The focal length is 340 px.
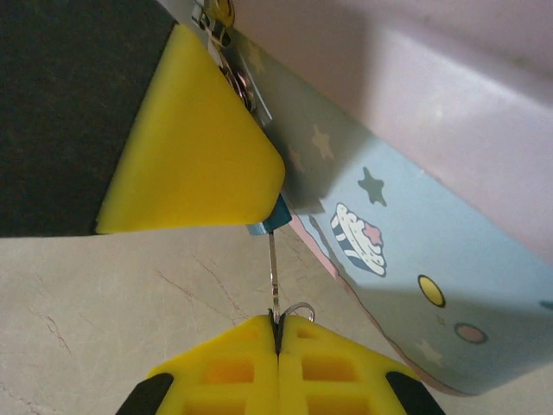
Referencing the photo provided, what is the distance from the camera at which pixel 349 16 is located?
4.7cm

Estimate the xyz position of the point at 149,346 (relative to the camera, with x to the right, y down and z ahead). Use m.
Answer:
(-0.059, 0.066, 0.161)

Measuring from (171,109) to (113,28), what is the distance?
13 mm

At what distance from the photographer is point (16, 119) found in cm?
4.5

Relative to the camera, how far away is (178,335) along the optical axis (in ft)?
0.517

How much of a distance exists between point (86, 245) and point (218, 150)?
0.596 ft

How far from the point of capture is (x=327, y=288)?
14.1 cm

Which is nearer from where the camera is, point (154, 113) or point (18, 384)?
point (154, 113)

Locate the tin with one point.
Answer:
(415,259)

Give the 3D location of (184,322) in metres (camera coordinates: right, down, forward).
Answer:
(-0.041, 0.053, 0.159)

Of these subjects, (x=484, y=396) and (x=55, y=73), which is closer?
(x=55, y=73)

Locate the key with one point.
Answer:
(273, 280)

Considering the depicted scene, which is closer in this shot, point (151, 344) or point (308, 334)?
point (308, 334)

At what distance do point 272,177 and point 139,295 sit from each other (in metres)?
0.132

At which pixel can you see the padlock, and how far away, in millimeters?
(269, 222), 83 millimeters

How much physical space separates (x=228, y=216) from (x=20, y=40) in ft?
0.138

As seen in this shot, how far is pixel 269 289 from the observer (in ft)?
0.493

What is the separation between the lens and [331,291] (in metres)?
0.139

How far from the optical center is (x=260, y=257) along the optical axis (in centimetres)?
15.8

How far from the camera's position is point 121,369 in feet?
0.530
